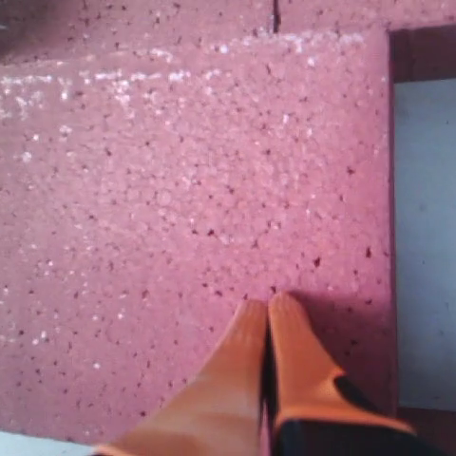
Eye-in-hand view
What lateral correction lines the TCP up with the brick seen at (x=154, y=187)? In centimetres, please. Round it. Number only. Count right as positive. -3
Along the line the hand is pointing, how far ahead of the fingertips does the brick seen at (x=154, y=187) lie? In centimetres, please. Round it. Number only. 3
